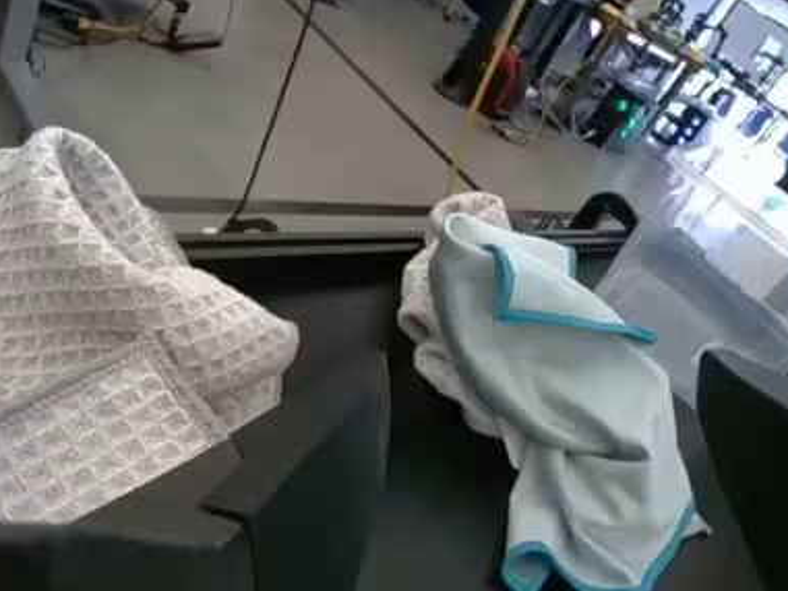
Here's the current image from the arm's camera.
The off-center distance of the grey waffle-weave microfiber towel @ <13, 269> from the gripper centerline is 17 centimetres left.
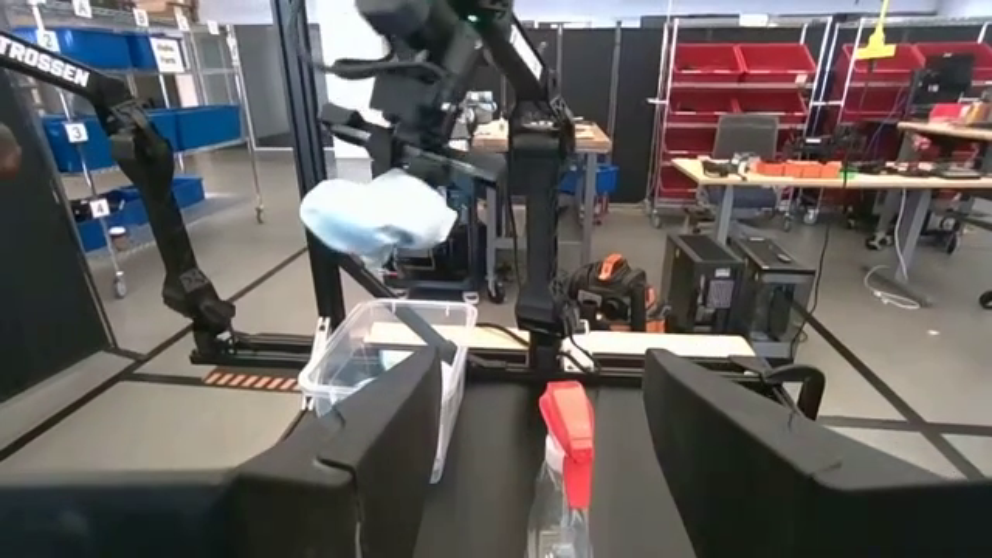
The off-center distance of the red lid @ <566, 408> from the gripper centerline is 4 centimetres right.
